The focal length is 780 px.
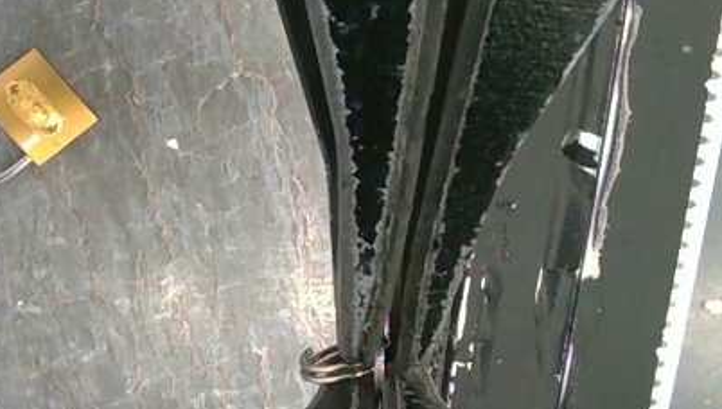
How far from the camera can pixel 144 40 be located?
1.091 ft

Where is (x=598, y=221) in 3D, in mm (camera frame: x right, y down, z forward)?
(119, 9, 383)

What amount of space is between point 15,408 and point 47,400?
0.01m

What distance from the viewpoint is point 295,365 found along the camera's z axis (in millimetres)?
366

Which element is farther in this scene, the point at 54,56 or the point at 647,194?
the point at 647,194

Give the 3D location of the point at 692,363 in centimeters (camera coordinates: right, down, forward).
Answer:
(17.9, 8.6, 40.8)

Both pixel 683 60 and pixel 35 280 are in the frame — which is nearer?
pixel 35 280

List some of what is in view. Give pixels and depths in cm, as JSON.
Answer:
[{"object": "brass padlock", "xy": [20, 119], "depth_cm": 31.7}]

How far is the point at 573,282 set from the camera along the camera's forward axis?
0.39 meters

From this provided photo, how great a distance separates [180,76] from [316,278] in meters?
0.11

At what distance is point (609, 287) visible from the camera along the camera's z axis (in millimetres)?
391

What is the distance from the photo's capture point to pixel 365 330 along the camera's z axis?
107 mm

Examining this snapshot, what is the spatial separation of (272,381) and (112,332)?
0.248 feet

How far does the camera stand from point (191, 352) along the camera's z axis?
35.5 cm

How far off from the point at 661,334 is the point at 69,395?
29.4cm

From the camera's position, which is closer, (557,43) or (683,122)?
(557,43)

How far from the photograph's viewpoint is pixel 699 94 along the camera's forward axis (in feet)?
1.26

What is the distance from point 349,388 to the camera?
11.0 centimetres
